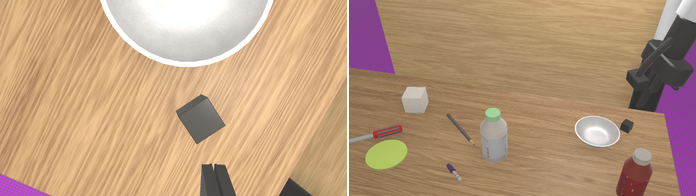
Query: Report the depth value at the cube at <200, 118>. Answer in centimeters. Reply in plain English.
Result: The depth is 13.5 centimetres.
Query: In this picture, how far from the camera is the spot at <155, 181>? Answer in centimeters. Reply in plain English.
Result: I'd say 16.0 centimetres.
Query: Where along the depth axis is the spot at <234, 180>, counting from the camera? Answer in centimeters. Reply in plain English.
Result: Around 16.4 centimetres.
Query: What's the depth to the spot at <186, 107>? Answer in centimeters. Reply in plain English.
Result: The depth is 14.4 centimetres.
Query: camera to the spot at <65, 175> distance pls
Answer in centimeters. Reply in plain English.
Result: It's roughly 15.6 centimetres from the lens.
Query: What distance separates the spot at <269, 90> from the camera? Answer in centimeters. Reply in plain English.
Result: Roughly 15.8 centimetres.
